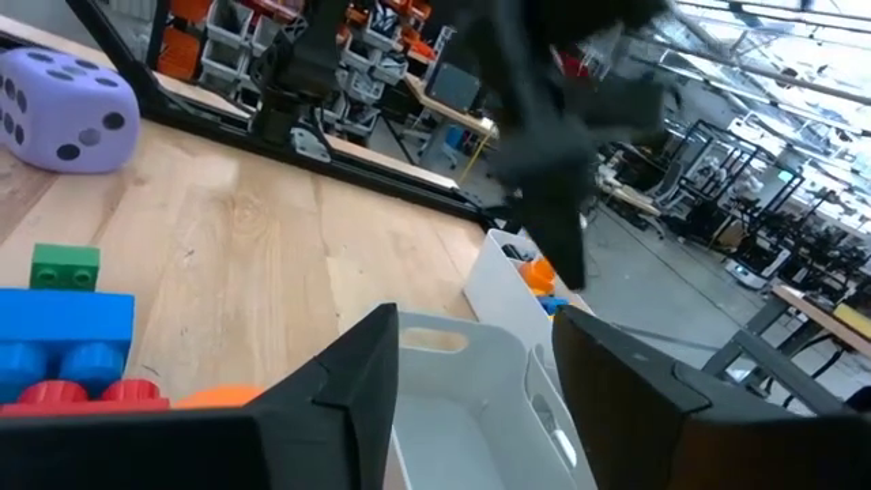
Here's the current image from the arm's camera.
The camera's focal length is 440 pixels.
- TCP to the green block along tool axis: 14.4 cm
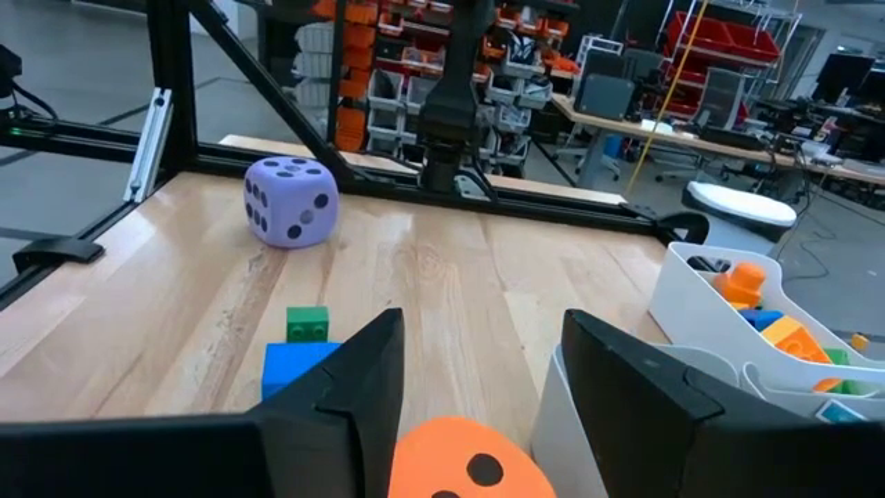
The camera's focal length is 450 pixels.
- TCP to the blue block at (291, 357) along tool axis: 16.5 cm
